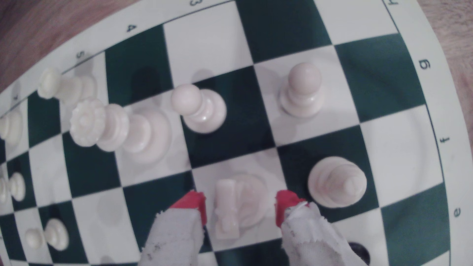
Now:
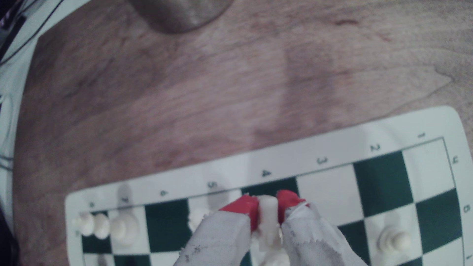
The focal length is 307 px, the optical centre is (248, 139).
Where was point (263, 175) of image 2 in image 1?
[128, 30]
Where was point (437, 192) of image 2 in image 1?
[368, 34]
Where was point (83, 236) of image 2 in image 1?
out of view
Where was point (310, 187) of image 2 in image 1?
[178, 33]
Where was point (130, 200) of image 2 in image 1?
[19, 97]
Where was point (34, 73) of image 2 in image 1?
out of view
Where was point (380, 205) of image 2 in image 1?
[276, 46]
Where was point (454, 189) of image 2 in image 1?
[396, 35]
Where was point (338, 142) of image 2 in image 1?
out of view
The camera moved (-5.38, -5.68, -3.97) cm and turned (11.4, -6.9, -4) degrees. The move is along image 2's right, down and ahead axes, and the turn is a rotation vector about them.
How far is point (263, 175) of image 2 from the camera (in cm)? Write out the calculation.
Same point in image 1: (128, 30)
Lens distortion: too large to triangulate
Depth ≈ 20.0 cm
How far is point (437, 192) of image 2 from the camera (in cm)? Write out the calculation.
Same point in image 1: (368, 34)
Lens distortion: too large to triangulate
Depth ≈ 16.7 cm
